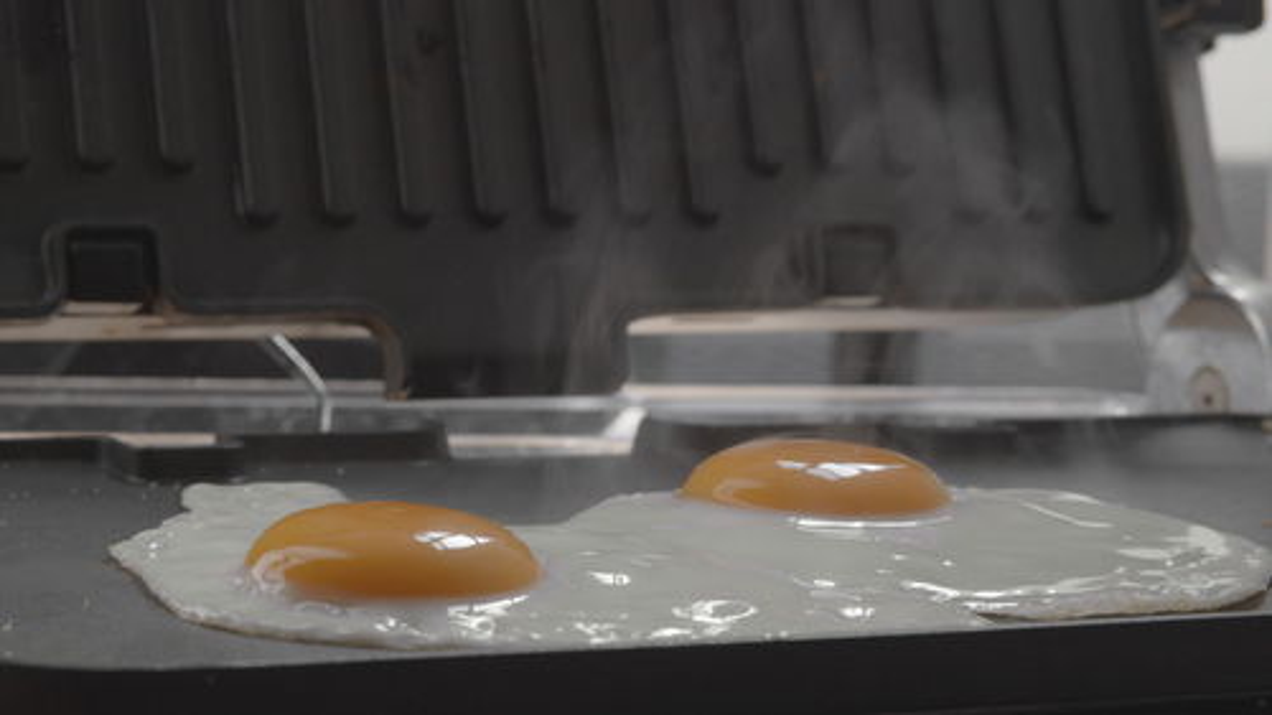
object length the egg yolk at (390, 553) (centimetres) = 4.0
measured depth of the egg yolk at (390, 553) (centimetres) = 29.0
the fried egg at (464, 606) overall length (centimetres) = 12.0
